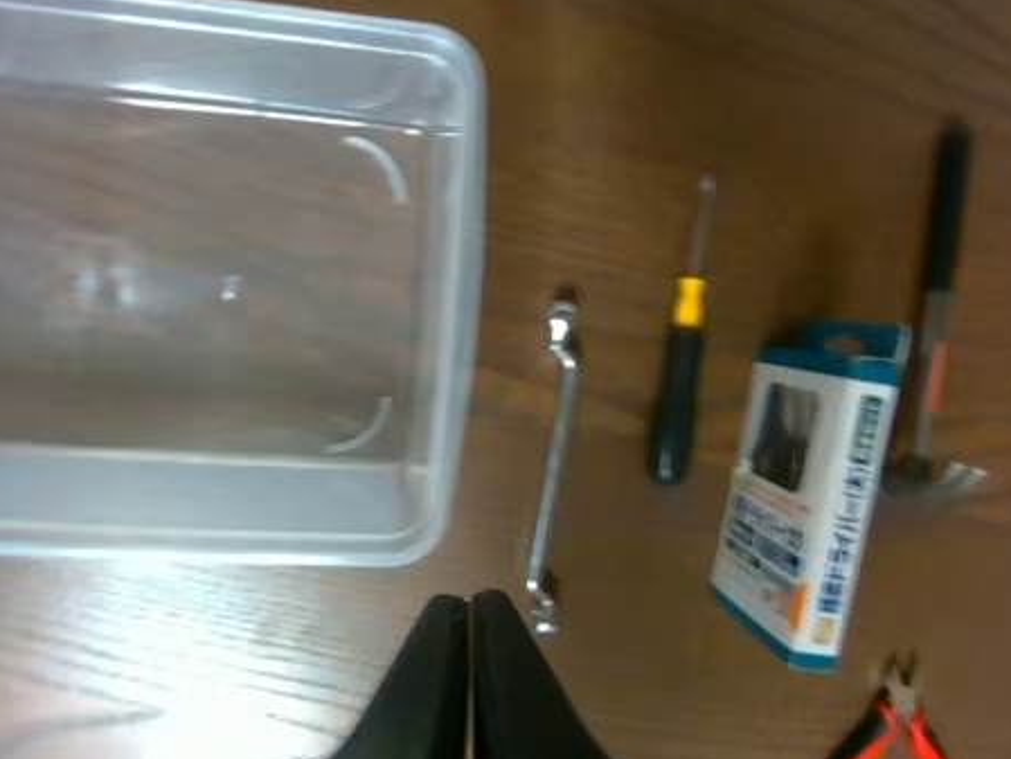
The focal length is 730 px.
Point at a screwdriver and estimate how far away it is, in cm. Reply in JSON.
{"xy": [672, 426], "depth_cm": 34.8}
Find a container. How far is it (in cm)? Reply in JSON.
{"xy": [115, 194], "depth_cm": 32.9}
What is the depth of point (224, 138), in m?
0.33
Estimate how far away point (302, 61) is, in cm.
33.1
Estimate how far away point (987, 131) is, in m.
0.37
